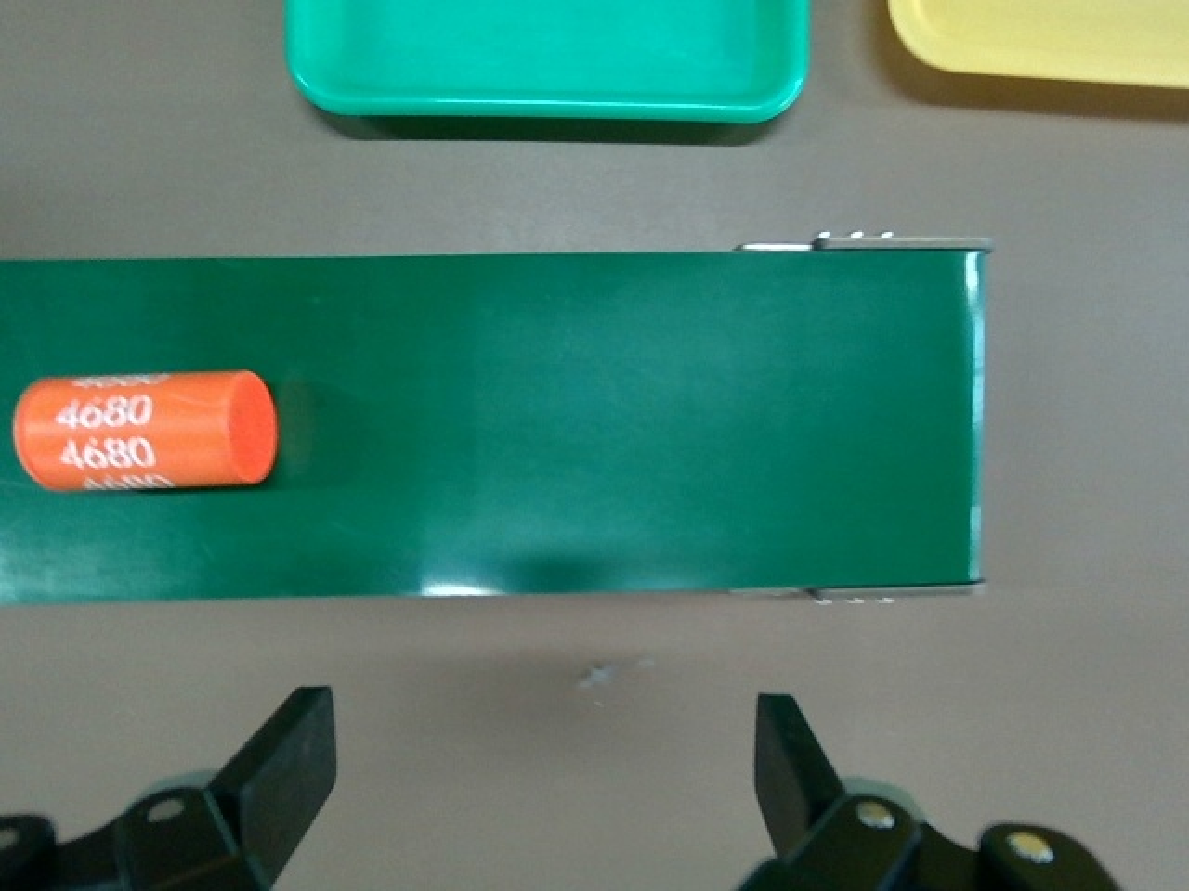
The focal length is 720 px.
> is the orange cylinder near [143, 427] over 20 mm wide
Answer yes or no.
yes
